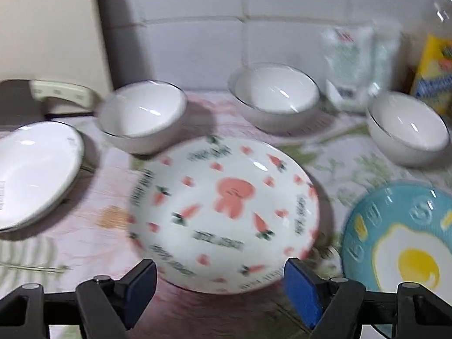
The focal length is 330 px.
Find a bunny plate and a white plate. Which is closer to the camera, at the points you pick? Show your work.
Bunny plate: pixel (223, 210), depth ≈ 35.5 cm
White plate: pixel (24, 180), depth ≈ 41.3 cm
Depths: 35.5 < 41.3
Closer to the camera: bunny plate
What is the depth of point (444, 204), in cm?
32.1
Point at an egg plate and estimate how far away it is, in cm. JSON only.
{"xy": [419, 250], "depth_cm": 30.6}
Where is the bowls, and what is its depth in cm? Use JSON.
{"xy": [141, 117], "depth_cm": 44.7}
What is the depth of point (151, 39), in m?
0.451
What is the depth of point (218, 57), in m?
0.468
